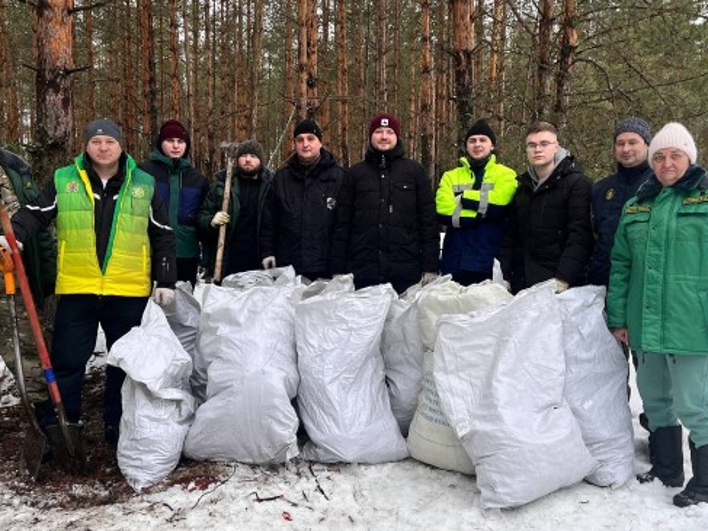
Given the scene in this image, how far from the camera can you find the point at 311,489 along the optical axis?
2619mm

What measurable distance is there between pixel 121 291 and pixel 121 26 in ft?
42.6

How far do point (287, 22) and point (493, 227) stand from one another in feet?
38.5

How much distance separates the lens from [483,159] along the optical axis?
3448 mm

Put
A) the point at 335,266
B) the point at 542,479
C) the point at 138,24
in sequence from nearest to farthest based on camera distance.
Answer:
the point at 542,479
the point at 335,266
the point at 138,24

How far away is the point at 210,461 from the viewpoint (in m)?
2.82

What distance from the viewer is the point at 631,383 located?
415cm

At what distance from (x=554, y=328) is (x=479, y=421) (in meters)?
0.57

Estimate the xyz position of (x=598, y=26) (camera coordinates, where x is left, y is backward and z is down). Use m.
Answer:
(-2.68, -6.23, -2.62)

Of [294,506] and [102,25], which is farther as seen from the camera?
[102,25]

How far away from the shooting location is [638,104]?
549 cm

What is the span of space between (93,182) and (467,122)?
137 inches

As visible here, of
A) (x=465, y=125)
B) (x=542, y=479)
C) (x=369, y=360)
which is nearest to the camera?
(x=542, y=479)

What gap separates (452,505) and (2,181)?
2.97 m

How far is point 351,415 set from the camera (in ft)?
9.27

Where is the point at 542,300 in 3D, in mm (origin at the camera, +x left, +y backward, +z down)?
(-870, -2602, 161)

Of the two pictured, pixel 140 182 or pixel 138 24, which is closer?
pixel 140 182

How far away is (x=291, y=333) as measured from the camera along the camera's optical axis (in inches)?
116

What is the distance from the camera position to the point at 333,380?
9.32 ft

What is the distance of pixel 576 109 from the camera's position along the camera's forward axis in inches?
269

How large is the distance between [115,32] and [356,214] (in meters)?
13.1

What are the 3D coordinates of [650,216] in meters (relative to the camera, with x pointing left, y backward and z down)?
(-1.34, -2.56, -0.22)
